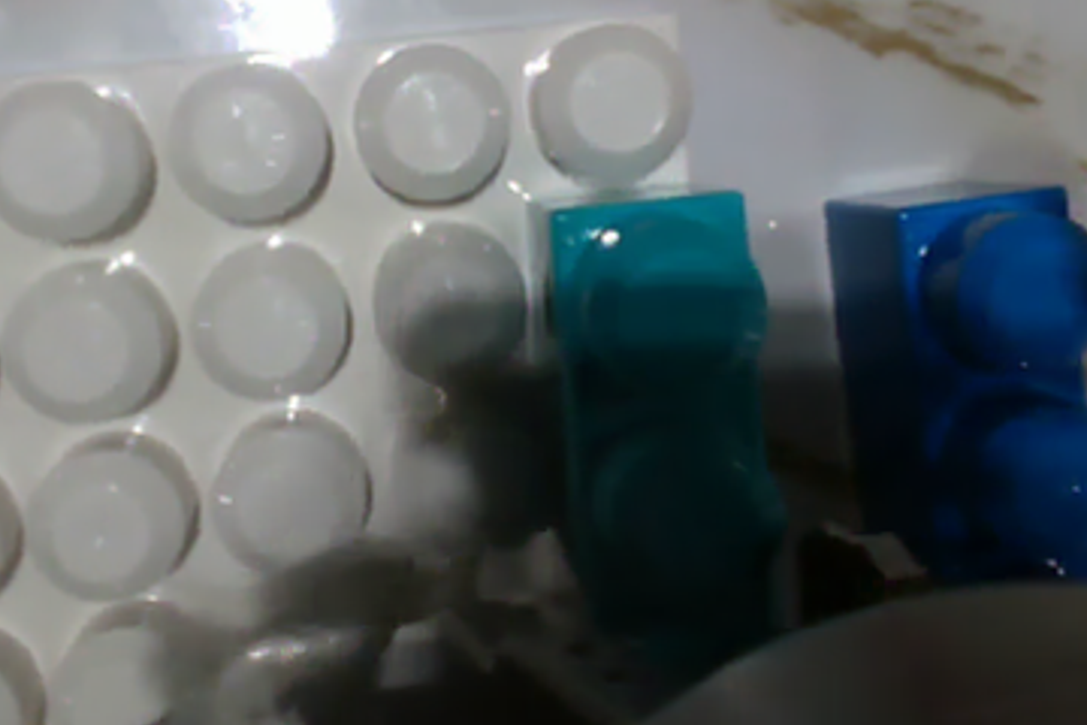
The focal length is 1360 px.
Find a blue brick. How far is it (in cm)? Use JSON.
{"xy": [973, 273], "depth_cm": 22.9}
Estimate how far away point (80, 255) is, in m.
0.244
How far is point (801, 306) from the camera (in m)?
0.280
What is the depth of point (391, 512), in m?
0.251
